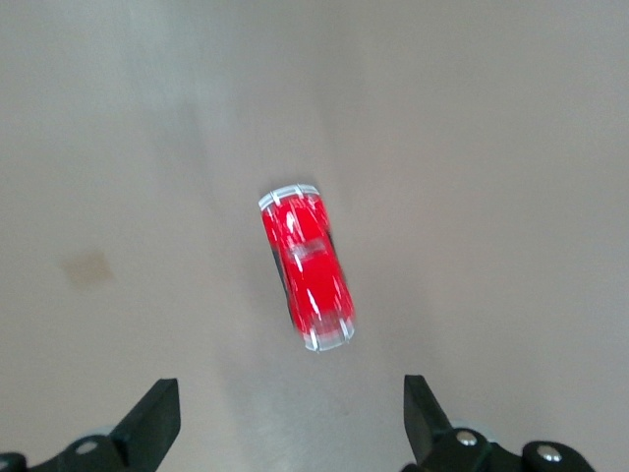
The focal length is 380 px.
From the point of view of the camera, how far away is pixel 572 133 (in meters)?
0.318

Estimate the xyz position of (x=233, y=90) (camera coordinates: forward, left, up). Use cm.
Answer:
(27.7, 6.1, 10.9)

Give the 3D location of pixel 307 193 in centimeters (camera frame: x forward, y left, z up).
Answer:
(28.5, 0.8, 3.5)

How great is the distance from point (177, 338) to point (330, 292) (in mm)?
121

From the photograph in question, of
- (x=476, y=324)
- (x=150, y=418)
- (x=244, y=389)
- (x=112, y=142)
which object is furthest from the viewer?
(x=476, y=324)

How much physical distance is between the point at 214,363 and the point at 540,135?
321mm

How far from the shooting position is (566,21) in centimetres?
30.9

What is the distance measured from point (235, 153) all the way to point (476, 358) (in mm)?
258

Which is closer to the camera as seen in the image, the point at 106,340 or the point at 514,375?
the point at 106,340

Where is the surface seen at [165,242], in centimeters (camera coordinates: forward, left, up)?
(27.9, 11.1, -0.2)

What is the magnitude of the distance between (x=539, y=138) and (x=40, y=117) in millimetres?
379

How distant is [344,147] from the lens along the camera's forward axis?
0.957ft

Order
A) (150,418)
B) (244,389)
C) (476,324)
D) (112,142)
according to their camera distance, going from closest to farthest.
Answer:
(150,418) < (112,142) < (244,389) < (476,324)

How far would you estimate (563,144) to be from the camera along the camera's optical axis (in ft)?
1.041

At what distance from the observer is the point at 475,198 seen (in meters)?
0.310

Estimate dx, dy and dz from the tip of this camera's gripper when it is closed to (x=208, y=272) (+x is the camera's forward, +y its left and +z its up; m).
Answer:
(0.120, 0.071, 0.038)

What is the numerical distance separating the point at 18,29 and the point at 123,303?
19.7cm

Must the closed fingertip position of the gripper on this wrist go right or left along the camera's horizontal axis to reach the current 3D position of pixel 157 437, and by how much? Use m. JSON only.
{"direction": "left", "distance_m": 0.045}

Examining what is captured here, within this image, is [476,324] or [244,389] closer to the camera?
[244,389]

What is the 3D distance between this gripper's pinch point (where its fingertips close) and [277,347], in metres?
0.136

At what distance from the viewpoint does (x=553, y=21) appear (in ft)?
1.008

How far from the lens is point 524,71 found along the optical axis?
0.307m

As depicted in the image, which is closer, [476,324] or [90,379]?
[90,379]

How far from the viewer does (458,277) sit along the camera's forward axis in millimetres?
314

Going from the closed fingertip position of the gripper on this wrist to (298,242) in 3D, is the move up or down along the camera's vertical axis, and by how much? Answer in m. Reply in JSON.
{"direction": "up", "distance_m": 0.061}

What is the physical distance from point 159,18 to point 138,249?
0.540 feet

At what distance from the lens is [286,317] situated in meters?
0.296
